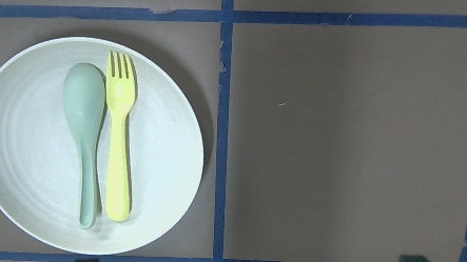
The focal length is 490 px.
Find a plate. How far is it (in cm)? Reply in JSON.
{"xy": [26, 158], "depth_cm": 44.3}
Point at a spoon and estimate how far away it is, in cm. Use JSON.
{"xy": [82, 86], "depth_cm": 40.6}
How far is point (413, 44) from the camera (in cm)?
40.4
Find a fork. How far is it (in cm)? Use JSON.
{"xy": [120, 86], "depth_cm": 40.9}
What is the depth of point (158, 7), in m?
0.400
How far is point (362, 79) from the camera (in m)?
0.416
